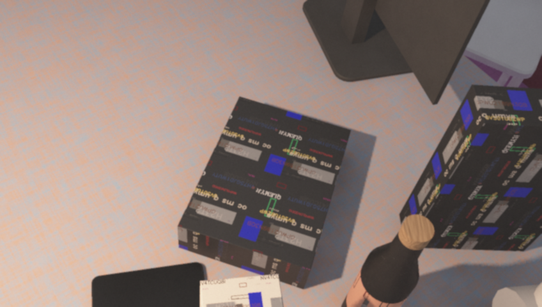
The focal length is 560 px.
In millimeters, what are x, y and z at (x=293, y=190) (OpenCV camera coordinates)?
(31, 50, 753)

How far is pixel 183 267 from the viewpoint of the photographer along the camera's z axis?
0.726m

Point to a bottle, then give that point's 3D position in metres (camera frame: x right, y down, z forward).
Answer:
[392, 267], at (0.125, 0.118, 0.575)

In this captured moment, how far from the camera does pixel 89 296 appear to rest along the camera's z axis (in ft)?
2.294

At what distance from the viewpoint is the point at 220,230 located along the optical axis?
0.705 meters

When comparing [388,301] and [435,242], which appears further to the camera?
[435,242]

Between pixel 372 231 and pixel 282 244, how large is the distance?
16.2 centimetres

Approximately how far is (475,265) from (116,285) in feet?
1.601

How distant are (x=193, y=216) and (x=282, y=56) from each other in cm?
39.6

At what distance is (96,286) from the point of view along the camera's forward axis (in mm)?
699

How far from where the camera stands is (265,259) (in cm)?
70.0

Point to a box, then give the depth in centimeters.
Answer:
(265, 192), 74.6 centimeters

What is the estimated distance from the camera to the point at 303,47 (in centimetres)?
101.3

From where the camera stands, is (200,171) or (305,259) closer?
(305,259)

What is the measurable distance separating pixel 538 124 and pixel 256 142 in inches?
14.54

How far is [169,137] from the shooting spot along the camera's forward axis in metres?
0.861

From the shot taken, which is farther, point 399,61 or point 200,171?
point 399,61

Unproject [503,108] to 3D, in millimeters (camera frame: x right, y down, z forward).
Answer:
(243, -47, 582)

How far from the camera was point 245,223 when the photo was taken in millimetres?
715
